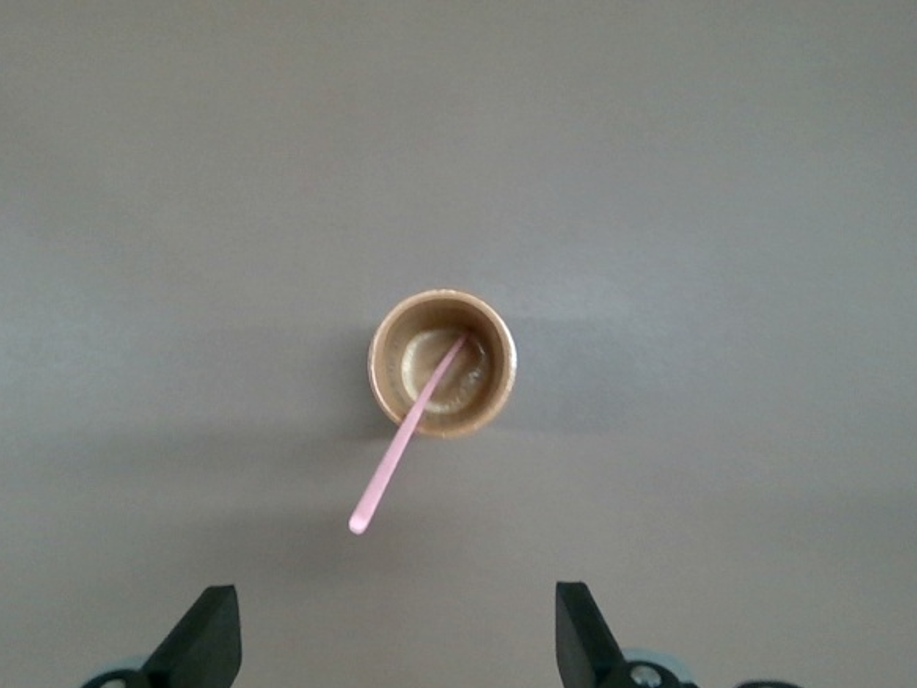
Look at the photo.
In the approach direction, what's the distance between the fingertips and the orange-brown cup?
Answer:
26.1 cm
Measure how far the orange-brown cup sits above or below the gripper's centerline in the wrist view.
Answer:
Up 4.3 cm
